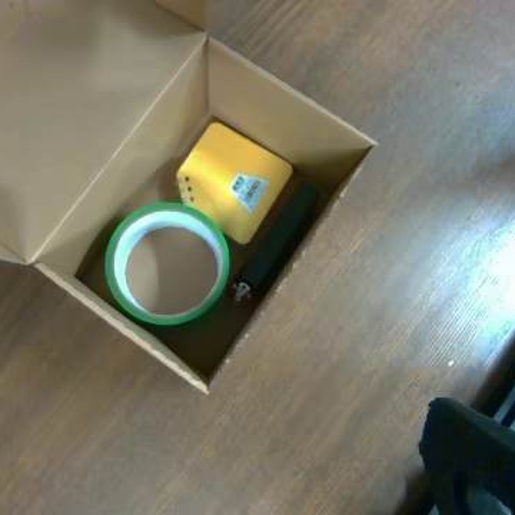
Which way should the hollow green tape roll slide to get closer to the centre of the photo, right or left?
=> right
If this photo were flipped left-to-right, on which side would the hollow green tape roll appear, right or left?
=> right
